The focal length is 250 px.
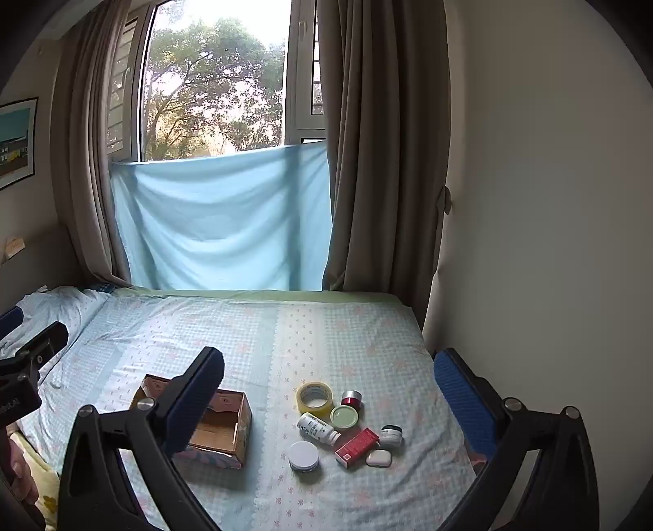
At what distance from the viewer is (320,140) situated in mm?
1018

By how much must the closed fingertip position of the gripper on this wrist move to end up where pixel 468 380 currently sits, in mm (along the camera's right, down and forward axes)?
(55, 4, -47)

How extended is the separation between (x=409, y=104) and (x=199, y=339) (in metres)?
1.193

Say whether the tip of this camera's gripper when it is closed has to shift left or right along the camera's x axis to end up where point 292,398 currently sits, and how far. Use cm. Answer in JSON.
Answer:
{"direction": "left", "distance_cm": 9.9}

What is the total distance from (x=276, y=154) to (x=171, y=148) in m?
0.603

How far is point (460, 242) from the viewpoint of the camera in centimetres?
85.8

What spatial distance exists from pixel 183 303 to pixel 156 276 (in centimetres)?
54.0

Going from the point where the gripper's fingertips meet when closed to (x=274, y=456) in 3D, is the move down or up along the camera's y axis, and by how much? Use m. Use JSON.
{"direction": "down", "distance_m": 0.396}

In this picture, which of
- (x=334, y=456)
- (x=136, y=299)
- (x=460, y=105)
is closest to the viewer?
(x=334, y=456)

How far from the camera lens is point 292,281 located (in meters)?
1.369

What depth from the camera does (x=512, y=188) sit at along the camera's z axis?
21.10 inches

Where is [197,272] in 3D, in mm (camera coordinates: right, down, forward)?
(-732, -41, 1281)

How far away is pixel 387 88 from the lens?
0.712 meters

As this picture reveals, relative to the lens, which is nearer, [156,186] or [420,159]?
[420,159]

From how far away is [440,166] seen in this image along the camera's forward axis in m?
0.840

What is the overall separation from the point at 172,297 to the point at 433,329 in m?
1.247

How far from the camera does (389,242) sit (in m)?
1.040

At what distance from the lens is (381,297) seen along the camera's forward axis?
109.6 cm

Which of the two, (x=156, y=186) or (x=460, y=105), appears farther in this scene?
(x=156, y=186)

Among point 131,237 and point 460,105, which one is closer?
point 460,105

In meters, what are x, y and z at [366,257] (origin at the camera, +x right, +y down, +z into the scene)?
(0.167, -0.097, 1.057)

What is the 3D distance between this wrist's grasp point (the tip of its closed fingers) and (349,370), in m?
0.662

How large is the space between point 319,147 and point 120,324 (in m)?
1.231

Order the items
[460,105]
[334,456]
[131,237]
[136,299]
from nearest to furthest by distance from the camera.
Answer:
1. [334,456]
2. [460,105]
3. [136,299]
4. [131,237]

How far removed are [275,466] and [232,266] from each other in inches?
40.53

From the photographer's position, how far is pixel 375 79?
687 mm

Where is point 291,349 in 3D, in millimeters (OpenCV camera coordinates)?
(-119, 235, 818)
